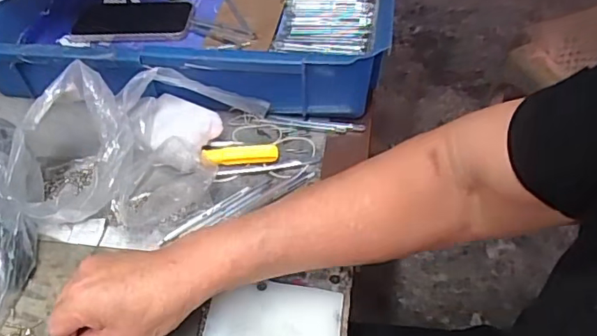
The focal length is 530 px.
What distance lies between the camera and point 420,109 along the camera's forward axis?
145.7 cm

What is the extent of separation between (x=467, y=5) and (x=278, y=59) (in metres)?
1.35

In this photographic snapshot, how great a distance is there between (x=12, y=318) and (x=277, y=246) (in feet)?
0.70

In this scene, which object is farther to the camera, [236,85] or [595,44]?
[595,44]

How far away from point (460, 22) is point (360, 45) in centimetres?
116.5

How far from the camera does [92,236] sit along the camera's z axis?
1.417 feet

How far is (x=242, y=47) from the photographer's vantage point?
58.1 cm

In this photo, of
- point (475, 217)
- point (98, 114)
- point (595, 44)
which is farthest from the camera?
point (595, 44)

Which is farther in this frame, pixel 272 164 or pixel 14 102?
pixel 14 102

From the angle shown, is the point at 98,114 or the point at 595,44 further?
the point at 595,44

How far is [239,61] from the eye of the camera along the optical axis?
46.4 centimetres

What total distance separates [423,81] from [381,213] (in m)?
1.23

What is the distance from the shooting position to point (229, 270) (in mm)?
332

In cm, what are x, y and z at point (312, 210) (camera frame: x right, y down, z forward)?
(0.8, 2.7, 34.7)

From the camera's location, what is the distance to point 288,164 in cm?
47.8

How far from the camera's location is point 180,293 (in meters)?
0.32

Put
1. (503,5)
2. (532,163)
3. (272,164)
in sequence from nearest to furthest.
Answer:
1. (532,163)
2. (272,164)
3. (503,5)

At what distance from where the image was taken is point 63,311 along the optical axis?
309mm

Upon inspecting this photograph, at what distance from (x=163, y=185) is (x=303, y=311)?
0.17m

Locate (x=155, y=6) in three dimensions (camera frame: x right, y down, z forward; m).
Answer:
(-0.177, -0.199, 0.642)

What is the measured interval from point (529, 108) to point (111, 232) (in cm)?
31.7

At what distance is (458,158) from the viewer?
341mm

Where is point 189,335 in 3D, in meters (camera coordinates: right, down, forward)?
(-0.078, 0.119, 0.367)
